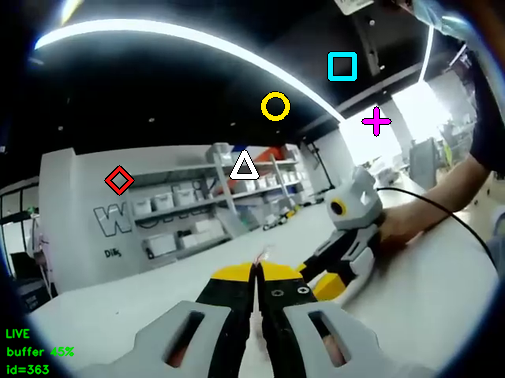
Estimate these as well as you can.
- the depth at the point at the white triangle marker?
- 3.07 m.
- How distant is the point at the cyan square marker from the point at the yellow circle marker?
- 1.75 m.
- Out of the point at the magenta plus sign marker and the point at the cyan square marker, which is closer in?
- The point at the cyan square marker.
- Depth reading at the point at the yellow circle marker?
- 3.26 m.
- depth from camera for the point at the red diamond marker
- 1.98 m.
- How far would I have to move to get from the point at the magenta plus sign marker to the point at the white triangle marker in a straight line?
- 4.01 m.
